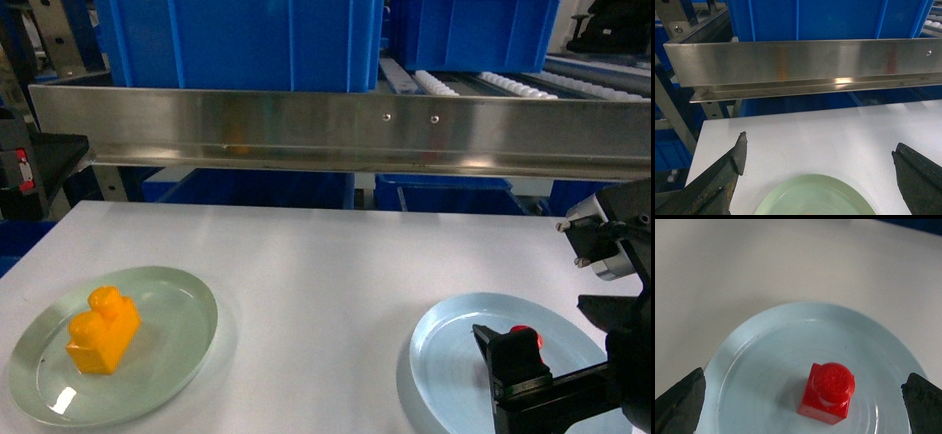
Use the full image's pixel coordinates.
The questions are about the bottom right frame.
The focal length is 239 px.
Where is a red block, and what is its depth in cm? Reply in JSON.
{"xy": [828, 391], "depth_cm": 15.0}
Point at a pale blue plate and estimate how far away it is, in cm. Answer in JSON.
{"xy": [761, 372], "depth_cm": 21.0}
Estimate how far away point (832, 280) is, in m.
0.276
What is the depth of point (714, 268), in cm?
28.1
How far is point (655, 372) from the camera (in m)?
0.212
